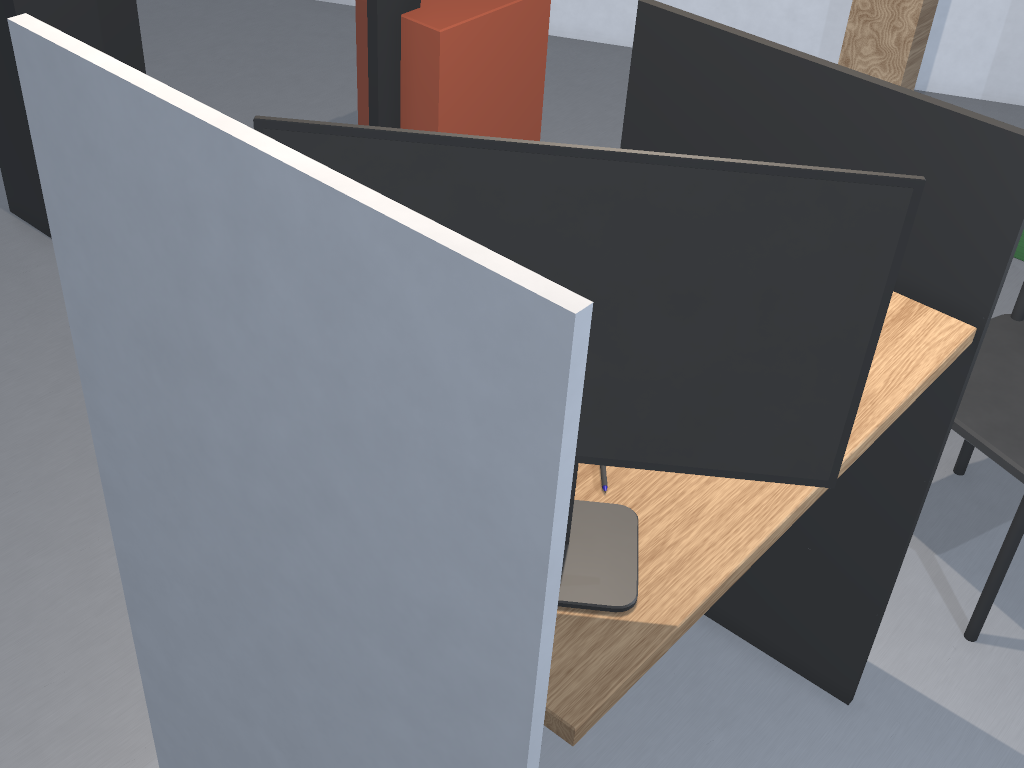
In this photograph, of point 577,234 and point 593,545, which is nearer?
point 577,234

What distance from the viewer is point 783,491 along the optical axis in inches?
61.60

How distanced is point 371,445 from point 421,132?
0.292 meters

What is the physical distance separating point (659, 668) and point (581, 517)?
109.4 cm

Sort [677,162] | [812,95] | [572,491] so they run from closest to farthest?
[677,162] → [572,491] → [812,95]

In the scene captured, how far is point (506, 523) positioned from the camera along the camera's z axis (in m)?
1.012

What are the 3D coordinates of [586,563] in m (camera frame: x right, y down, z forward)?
(0.087, 0.208, 1.433)

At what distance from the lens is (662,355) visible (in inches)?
49.72

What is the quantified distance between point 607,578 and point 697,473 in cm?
16.7

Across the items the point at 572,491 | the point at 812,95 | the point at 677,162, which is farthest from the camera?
the point at 812,95

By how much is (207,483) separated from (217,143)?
44.9cm

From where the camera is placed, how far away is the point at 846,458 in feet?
5.328

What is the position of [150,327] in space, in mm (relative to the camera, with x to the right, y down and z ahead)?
(-373, -58, 1274)

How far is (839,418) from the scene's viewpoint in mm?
1293

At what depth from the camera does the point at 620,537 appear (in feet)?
4.822

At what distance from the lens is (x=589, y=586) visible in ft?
4.611

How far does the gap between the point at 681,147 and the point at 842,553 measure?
2.625ft

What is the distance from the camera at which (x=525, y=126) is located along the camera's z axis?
3.566 meters

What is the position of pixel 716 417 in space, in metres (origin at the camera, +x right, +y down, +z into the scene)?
(0.217, 0.035, 1.307)

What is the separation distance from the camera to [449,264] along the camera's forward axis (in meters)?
0.911

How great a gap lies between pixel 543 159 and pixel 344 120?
3.293 metres

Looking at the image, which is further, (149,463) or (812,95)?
(812,95)

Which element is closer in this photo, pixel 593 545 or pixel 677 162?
pixel 677 162
